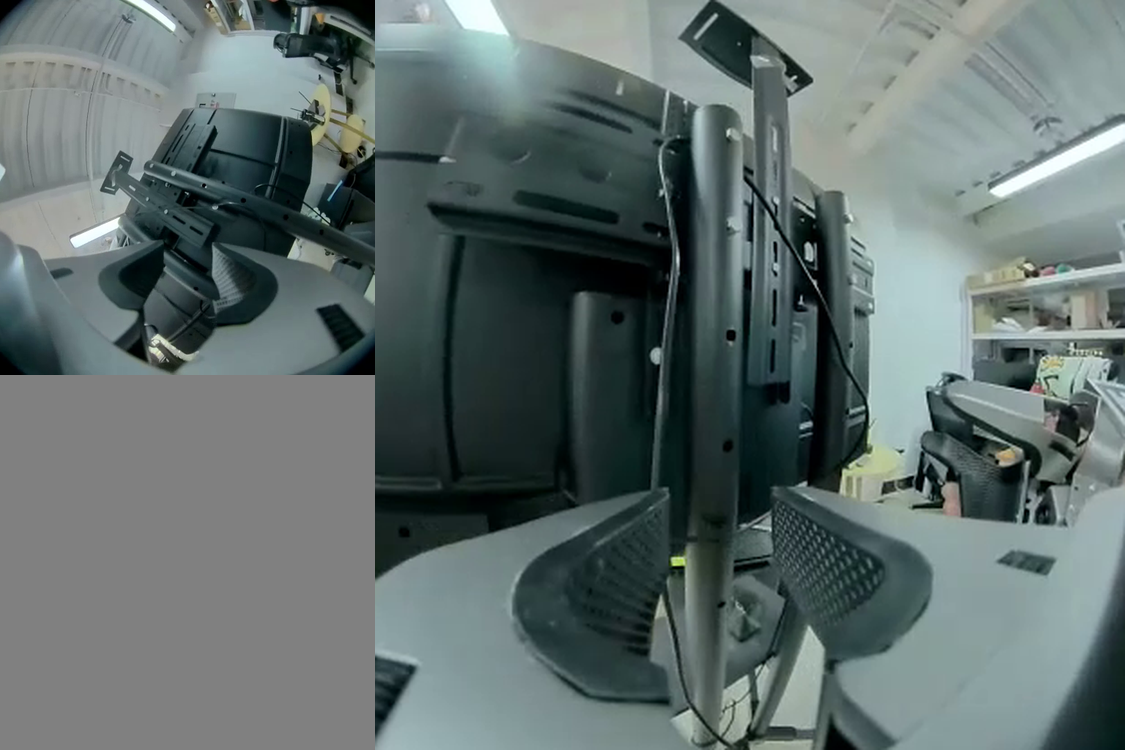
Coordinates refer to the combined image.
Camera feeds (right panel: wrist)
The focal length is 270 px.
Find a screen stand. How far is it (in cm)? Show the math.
Location: (713, 346)
Edges: (691, 424), (739, 425)
Size in the image = √((739 − 691)² + (425 − 424)²) = 48 px
Actual size ≈ 4.1 cm
Depth = focal length × actual size ÷ size in the image = 270 × 4.1 ÷ 48 = 23.1 cm
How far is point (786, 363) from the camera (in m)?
0.34
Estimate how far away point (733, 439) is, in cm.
22.4
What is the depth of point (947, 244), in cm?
212.7
